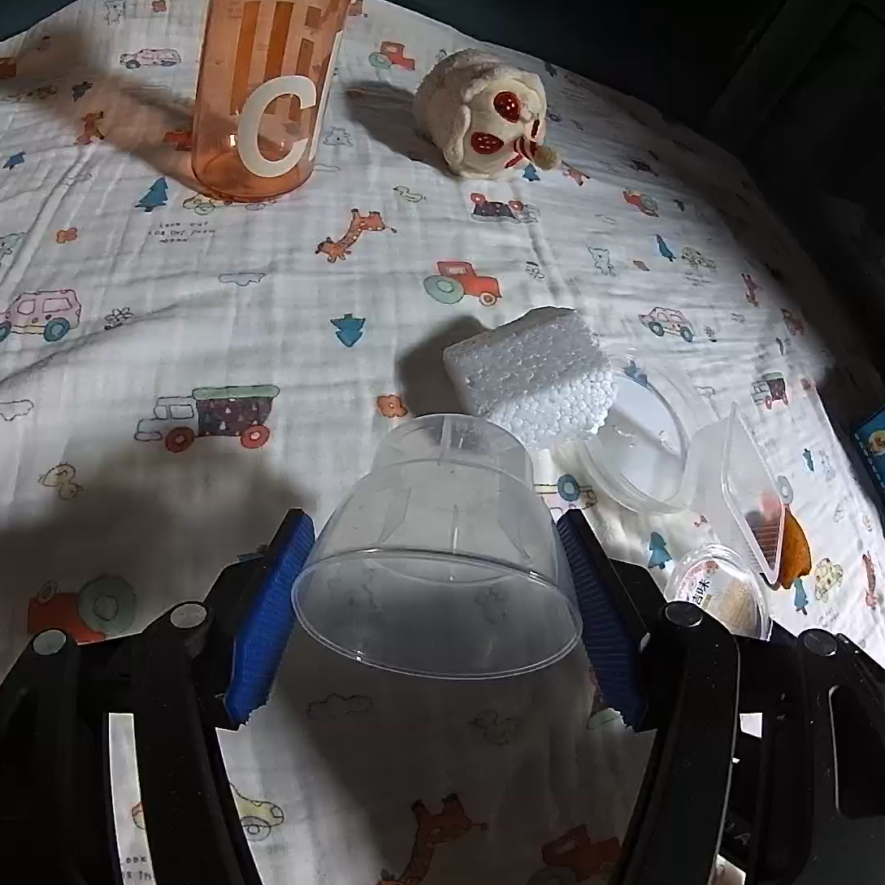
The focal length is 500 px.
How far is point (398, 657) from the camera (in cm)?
10.9
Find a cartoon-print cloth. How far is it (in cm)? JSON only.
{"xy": [68, 380], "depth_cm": 16.5}
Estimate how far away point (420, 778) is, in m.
0.134
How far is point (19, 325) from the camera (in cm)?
16.7
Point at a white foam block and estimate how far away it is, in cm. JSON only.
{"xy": [538, 377], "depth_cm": 19.9}
